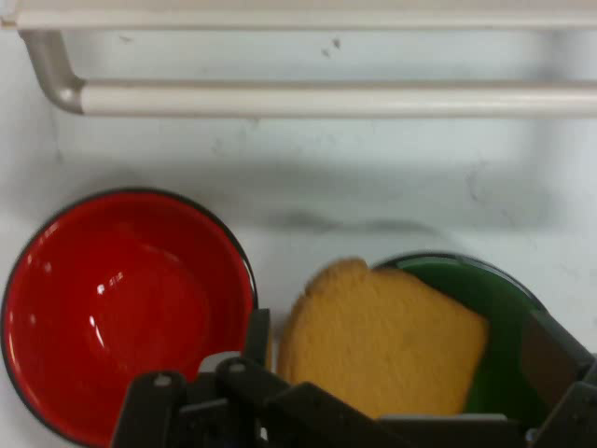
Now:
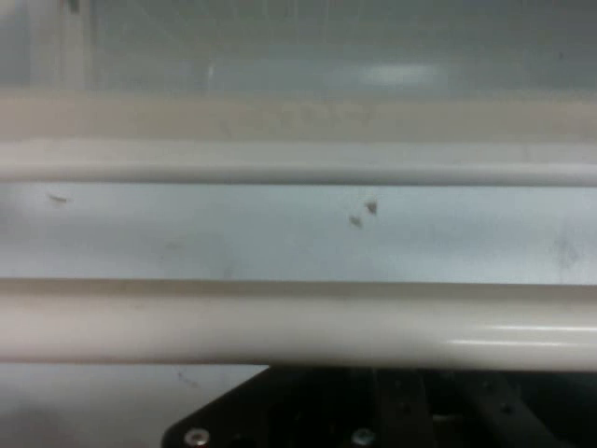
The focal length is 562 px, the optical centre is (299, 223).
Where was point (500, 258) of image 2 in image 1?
[419, 75]
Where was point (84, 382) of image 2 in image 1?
[157, 153]
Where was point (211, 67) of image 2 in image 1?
out of view
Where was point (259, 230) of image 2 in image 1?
[261, 59]
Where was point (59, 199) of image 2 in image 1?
[126, 39]
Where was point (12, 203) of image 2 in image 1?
[96, 42]
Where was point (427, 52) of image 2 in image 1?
out of view
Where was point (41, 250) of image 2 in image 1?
[119, 73]
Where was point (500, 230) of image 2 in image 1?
[421, 57]
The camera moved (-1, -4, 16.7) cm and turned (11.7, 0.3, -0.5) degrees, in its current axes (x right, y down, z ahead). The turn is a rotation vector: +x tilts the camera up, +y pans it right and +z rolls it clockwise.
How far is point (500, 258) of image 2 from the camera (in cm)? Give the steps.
Match in image 1: (419, 75)
Lens distortion: small
Corrected for the turn = (419, 75) rotated by (-11.7, -0.3, 0.5) degrees = (413, 194)
Disparity in x = 413 - 500 = -87 px
Pixels from centre = 413 - 299 = 114 px
Depth = (focal length * move right - pixels from centre * move ahead) / disparity = (562 * (-1) - 114 * 16.7) / (-87) = (-562 - 1903.8) / (-87) = -2465.8 / (-87) = 28.3 cm
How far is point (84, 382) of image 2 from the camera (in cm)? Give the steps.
Match in image 1: (157, 153)
Lens distortion: small
Corrected for the turn = (157, 153) rotated by (-11.7, -0.3, 0.5) degrees = (155, 267)
Disparity in y = 267 - 382 = -115 px
Pixels from centre = 267 - 223 = 44 px
Depth = (focal length * move down - pixels from centre * move ahead) / disparity = (562 * (-4) - 44 * 16.7) / (-115) = (-2248 - 734.8) / (-115) = -2982.8 / (-115) = 25.9 cm
